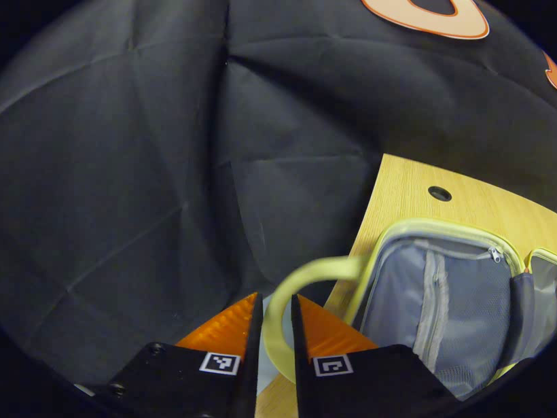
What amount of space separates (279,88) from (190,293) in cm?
65.8

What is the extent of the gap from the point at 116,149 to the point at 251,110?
336mm

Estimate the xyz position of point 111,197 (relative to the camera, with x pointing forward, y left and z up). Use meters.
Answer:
(0.308, 0.303, 0.022)

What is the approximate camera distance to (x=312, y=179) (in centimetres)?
58.5

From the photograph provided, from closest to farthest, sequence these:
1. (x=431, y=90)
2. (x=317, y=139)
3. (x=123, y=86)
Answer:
1. (x=123, y=86)
2. (x=431, y=90)
3. (x=317, y=139)

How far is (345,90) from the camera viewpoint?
409 mm

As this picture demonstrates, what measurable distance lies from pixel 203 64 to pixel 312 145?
14.06 inches

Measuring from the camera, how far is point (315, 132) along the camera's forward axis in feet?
1.696

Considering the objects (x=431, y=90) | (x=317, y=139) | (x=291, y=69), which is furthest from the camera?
(x=317, y=139)

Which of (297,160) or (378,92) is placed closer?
(378,92)

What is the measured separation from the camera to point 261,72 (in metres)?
0.438

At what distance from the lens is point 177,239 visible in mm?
459

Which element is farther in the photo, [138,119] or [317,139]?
[317,139]

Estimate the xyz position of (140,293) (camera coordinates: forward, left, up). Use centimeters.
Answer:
(40.4, 32.5, -22.8)

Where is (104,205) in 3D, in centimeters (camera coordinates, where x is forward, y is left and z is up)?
(30.0, 31.4, 0.5)

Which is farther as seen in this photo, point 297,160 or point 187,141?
point 297,160

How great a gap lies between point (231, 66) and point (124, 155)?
0.351 meters

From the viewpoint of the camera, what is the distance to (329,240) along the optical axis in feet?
2.209

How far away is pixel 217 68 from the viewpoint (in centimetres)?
38.9

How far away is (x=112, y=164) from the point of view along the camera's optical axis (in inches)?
11.51

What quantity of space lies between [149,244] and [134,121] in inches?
11.16

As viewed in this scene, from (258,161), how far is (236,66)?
29.7cm

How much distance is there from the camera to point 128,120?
0.286 meters
